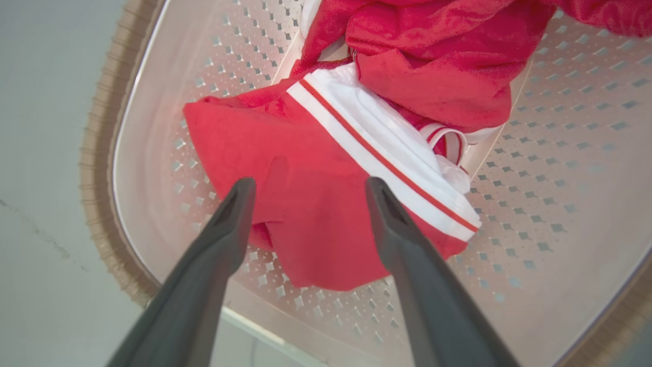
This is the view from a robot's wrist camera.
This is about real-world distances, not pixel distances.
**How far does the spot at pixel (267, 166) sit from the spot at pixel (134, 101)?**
Straight line: 6.9 centimetres.

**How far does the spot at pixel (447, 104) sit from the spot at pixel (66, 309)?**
Straight line: 46.7 centimetres.

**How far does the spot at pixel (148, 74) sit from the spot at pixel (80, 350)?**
Straight line: 40.0 centimetres.

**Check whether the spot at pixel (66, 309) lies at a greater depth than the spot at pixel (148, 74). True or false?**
True

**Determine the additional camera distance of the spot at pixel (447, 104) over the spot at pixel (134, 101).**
The spot at pixel (447, 104) sits 6.0 centimetres further back.

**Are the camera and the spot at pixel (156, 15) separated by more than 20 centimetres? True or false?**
False

